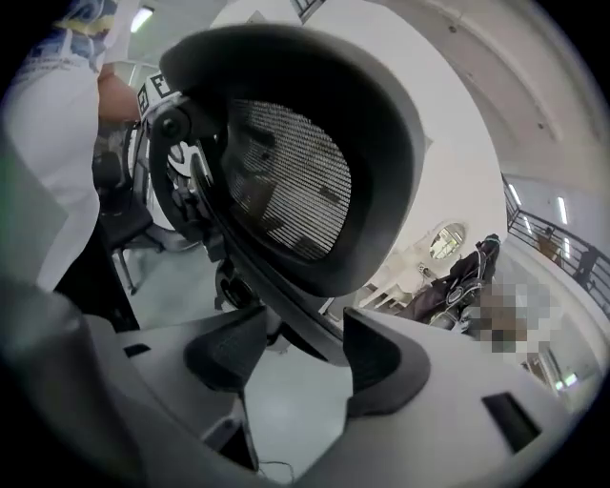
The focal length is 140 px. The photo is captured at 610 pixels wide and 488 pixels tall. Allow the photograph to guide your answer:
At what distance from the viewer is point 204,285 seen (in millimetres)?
868

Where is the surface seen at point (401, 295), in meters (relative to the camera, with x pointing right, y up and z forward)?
(1.181, -0.672, 1.513)

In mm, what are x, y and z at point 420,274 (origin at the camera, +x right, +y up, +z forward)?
(1226, -359, 1271)

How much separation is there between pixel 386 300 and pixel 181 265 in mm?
2186

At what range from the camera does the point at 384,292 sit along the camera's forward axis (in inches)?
60.32

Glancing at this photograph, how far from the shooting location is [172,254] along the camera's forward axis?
88.4 cm

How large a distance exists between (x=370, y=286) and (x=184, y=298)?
6.947ft

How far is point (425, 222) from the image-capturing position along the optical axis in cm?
142.0

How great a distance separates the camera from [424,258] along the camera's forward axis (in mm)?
1477

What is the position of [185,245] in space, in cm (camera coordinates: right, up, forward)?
(-95.3, -3.3, 94.8)

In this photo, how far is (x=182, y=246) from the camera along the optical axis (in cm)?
92.9

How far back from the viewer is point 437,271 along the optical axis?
1470 mm

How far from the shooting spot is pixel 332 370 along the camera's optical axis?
85.9cm

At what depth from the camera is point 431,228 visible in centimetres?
142.2

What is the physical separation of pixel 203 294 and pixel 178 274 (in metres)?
0.252
